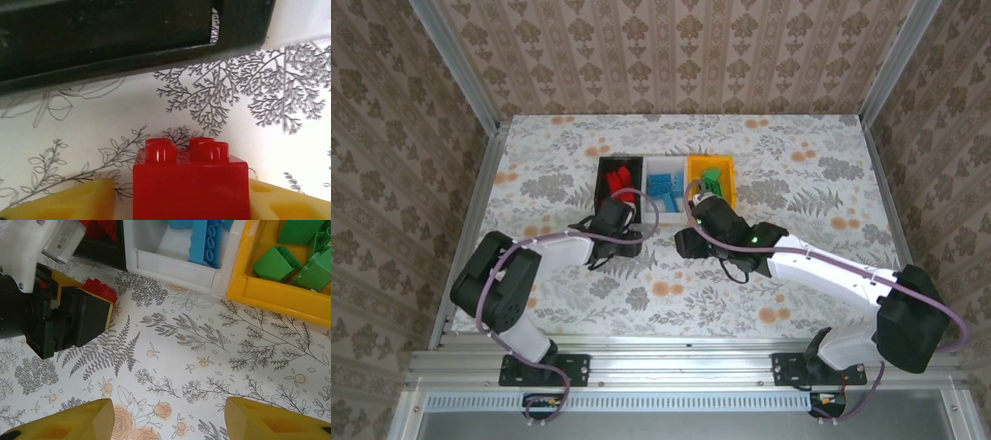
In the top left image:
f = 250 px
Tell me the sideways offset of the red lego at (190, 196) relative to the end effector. Right: 0.2 inches.
